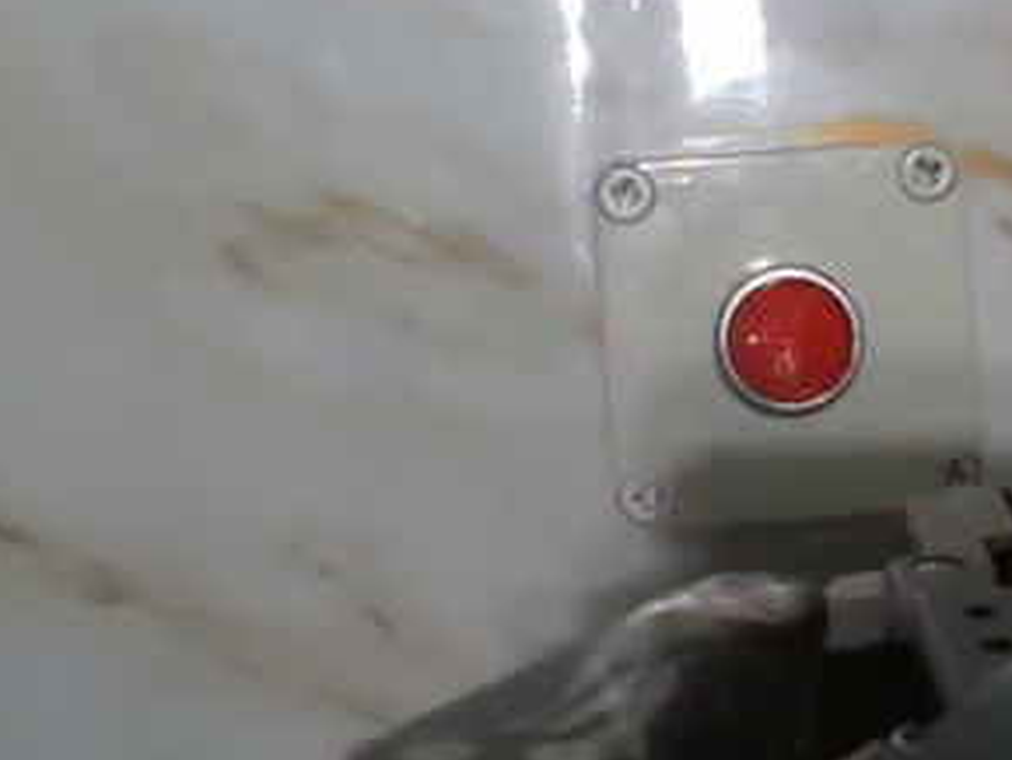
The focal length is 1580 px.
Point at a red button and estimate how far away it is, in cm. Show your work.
Location: (793, 323)
Opposite edges: (791, 271), (791, 411)
Size in pixels = 411 - 271 = 140 px
Actual size ≈ 2.7 cm
Distance from the camera = focal length · actual size / size in pixels = 1580 · 2.7 / 140 = 30.5 cm
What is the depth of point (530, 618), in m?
0.390
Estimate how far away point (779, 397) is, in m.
0.305
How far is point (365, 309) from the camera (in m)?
0.390
